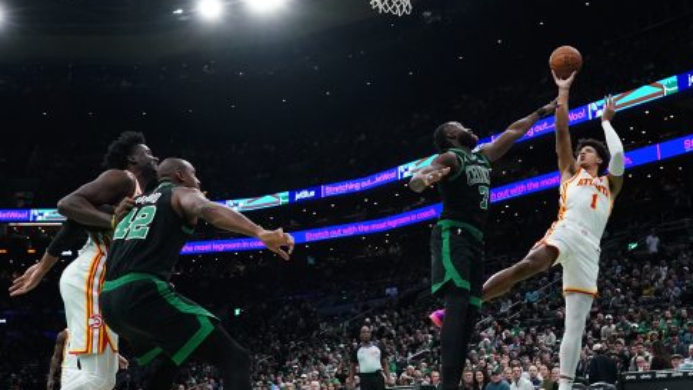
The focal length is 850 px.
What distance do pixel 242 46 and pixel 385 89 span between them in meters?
7.18

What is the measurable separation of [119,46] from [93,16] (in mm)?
2899

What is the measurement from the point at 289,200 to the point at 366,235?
4081mm

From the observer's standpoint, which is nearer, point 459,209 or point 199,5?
point 459,209

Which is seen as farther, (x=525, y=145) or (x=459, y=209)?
(x=525, y=145)

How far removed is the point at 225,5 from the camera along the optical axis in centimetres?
3386

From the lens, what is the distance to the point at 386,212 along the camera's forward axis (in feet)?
131

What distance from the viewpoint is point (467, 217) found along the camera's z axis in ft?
19.6

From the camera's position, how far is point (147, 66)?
1587 inches

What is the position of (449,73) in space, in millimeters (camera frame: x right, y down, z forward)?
(4665, -5505, 38836)

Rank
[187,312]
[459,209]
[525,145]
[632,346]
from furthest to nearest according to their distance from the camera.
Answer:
[525,145]
[632,346]
[459,209]
[187,312]

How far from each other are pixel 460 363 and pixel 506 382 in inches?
406

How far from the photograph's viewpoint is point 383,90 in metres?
41.2

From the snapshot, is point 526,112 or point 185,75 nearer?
point 526,112

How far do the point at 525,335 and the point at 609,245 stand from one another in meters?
9.27

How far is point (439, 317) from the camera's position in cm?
617

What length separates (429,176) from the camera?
18.2ft

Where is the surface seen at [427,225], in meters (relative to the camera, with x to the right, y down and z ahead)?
(3.70, 1.36, 38.82)

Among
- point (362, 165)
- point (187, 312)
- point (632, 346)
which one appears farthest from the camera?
point (362, 165)

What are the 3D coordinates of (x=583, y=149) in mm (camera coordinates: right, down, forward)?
(1942, -374, 6998)

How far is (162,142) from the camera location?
46.8 metres

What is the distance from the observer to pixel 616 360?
14.5 meters

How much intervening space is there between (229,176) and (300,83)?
707 centimetres
